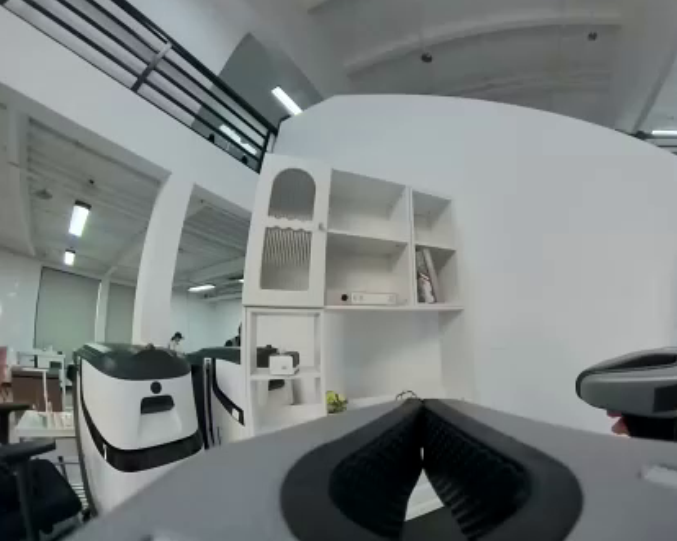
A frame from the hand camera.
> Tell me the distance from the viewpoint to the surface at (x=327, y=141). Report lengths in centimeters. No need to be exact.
Somewhere near 233 centimeters.
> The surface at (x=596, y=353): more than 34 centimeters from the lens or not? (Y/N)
Y
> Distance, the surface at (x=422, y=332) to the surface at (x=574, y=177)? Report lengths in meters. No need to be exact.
~1.37 meters
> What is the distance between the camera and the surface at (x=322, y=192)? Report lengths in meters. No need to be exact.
1.07 meters from the camera.
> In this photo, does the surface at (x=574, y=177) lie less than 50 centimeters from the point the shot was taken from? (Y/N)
N
